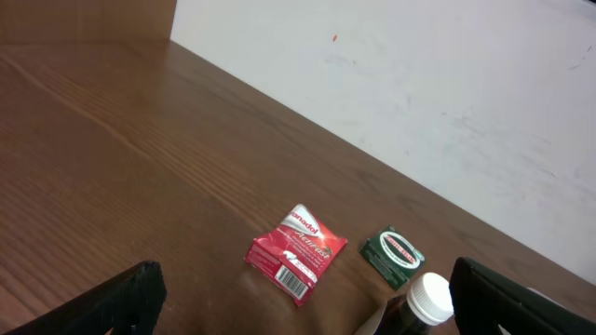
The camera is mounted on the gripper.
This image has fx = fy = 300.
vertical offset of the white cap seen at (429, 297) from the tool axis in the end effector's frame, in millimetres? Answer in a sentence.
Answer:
For the arm to point straight at the white cap seen at (429, 297), its up/down shift in gripper coordinates is 95 millimetres down.
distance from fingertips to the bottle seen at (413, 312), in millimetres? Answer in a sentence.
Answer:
From the fingertips, the distance to the bottle seen at (413, 312) comes to 152 millimetres.
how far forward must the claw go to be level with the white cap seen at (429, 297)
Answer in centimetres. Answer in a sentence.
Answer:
Depth-wise, along the approach, the white cap seen at (429, 297) lies in front of the fingers by 7.3 centimetres.
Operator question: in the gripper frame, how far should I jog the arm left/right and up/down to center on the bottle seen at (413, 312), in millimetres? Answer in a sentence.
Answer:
The sideways and vertical offset from the gripper's axis to the bottle seen at (413, 312) is 78 millimetres right and 109 millimetres down.
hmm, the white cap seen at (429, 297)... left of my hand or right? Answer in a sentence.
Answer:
The side of the gripper that the white cap seen at (429, 297) is on is the right.
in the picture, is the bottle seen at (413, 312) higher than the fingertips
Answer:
No.
